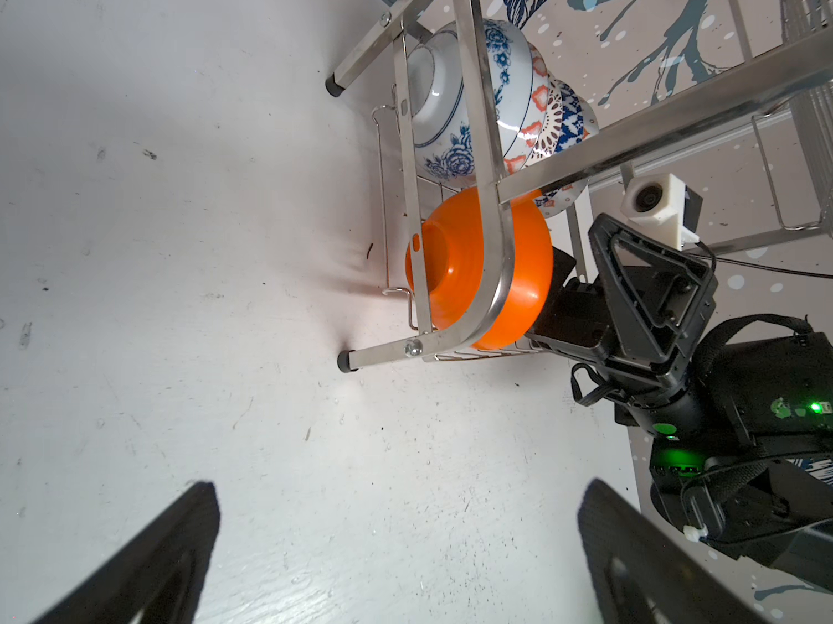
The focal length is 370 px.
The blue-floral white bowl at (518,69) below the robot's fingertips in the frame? No
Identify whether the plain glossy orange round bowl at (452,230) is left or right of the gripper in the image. Right
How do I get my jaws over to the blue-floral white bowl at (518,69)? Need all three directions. 8.5 cm right; 9.6 cm up; 22.2 cm forward
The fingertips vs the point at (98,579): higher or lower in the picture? Higher
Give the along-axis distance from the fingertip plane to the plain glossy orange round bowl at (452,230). ~17.1 cm
